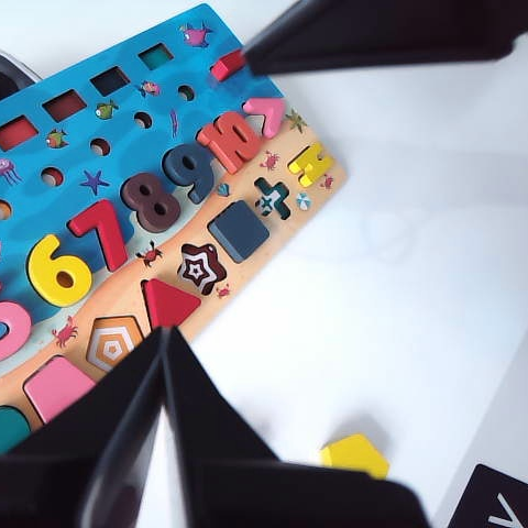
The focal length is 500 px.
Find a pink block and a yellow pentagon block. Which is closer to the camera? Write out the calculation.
Pink block: pixel (57, 384), depth ≈ 27.1 cm
Yellow pentagon block: pixel (353, 451), depth ≈ 30.1 cm
Comparison: 27.1 < 30.1
Closer: pink block
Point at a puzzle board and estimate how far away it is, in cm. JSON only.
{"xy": [107, 206], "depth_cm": 31.3}
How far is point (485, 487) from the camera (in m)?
0.346
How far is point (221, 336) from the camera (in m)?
0.321
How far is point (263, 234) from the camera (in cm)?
35.6
